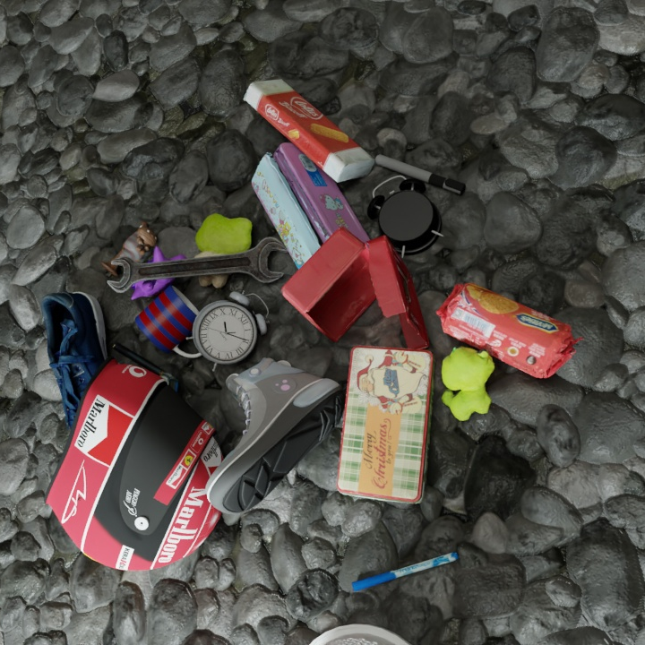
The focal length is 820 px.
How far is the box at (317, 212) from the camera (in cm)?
123.2
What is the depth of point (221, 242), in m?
1.25
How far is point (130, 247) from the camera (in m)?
1.31
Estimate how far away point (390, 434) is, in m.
1.08
